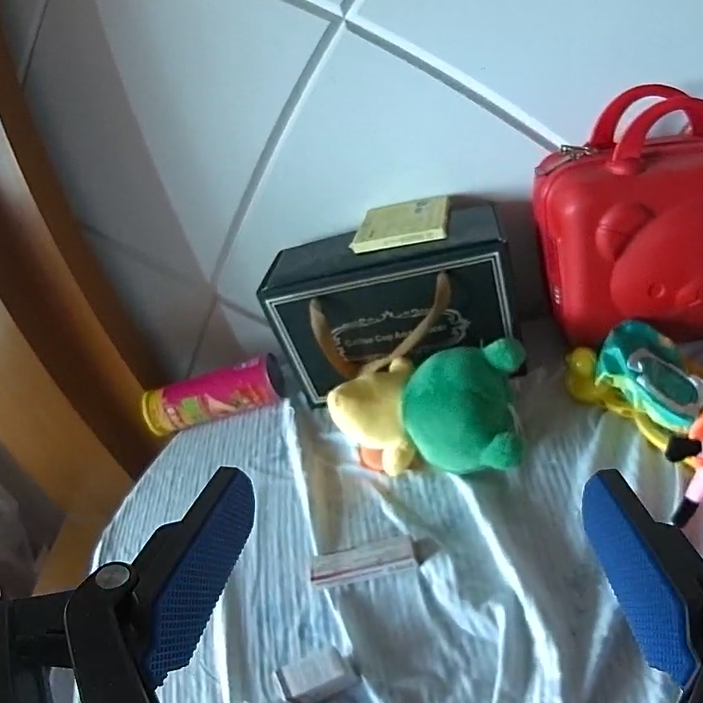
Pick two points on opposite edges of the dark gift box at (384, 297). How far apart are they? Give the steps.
Actual size ≈ 26.8 cm
Edges: (276, 337), (507, 254)
Size in the image = √((507 - 276)² + (337 - 254)²) = 245 px
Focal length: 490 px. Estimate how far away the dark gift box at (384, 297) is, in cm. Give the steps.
Depth = focal length · actual size / size in the image = 490 · 26.8 / 245 = 53.6 cm
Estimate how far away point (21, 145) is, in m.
0.43
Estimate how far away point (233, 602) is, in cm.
40.5
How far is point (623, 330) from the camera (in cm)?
47.3
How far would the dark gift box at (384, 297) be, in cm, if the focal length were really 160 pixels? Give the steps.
Depth = focal length · actual size / size in the image = 160 · 26.8 / 245 = 17.5 cm
